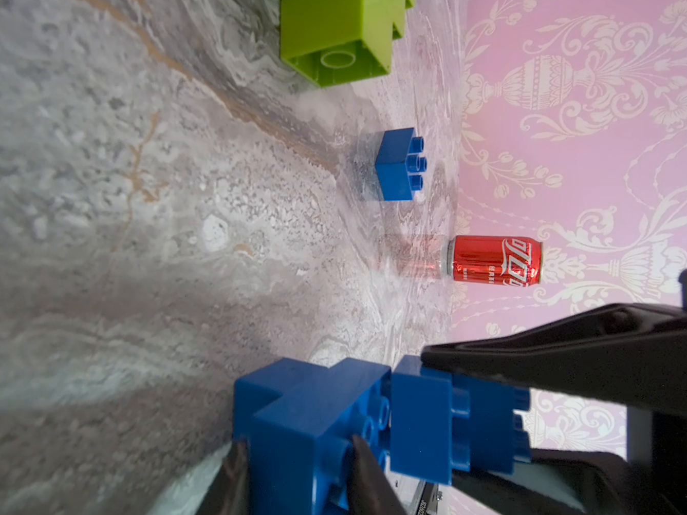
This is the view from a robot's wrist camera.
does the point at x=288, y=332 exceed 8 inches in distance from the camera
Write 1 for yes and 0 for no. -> 0
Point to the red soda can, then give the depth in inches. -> x=494, y=268, 20 inches
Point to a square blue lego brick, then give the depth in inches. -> x=450, y=424, 5 inches
